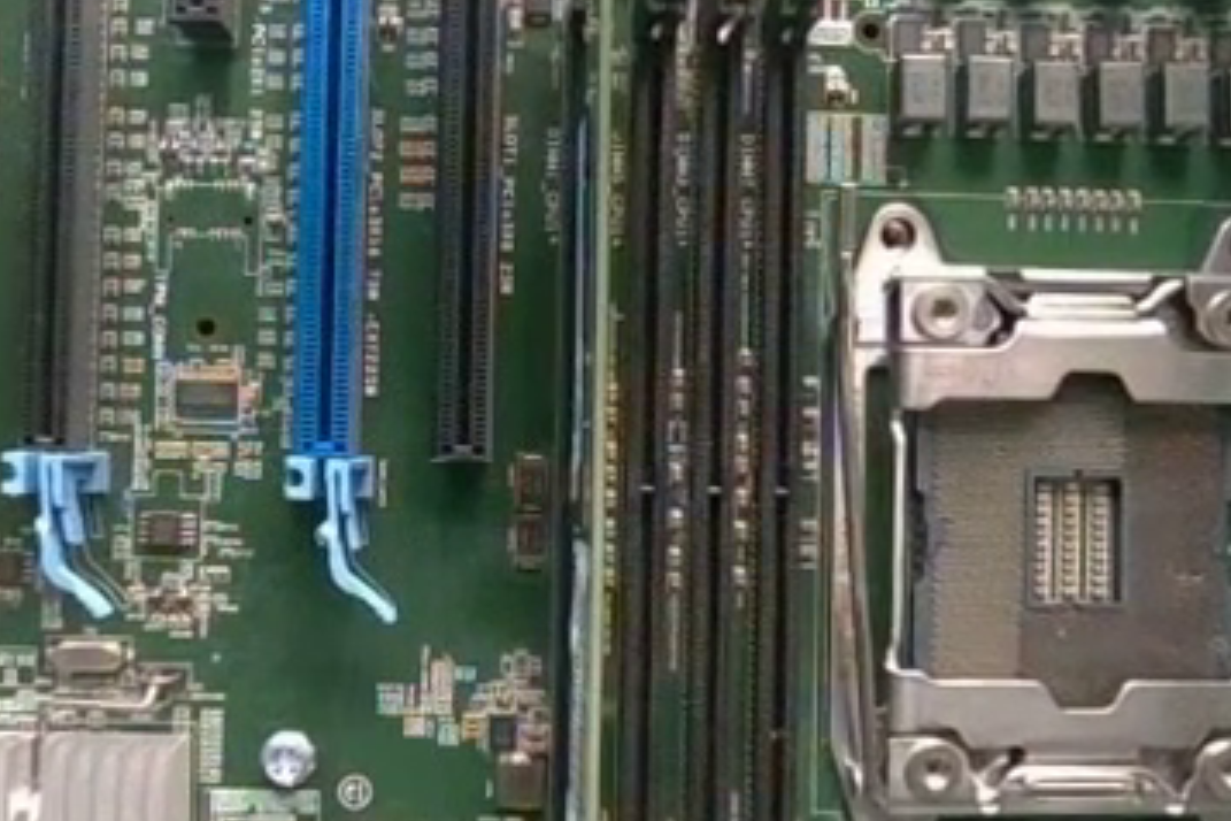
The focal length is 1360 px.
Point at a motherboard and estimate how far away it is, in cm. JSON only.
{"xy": [215, 267], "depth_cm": 21.2}
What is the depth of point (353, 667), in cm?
21.1
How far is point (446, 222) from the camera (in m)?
0.209
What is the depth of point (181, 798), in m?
0.205
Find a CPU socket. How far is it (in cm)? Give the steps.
Position in the image: (1063, 519)
Edges: (1074, 274), (1074, 815)
Span in pixels = 815 - 274 = 541 px
Physical span ≈ 8.4 cm
Depth = focal length * physical span / span in pixels = 1360 * 8.4 / 541 = 21.1 cm
